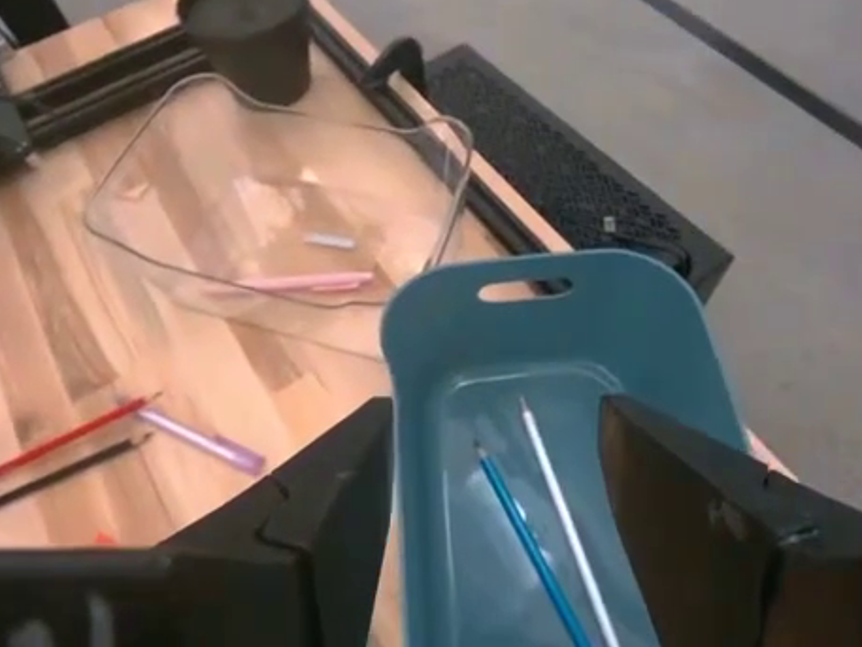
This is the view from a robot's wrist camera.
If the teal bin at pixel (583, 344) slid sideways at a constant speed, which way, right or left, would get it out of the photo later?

left

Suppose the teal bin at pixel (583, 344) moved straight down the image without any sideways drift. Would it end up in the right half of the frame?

yes

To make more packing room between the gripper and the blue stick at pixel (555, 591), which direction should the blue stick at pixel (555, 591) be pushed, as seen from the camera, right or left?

right

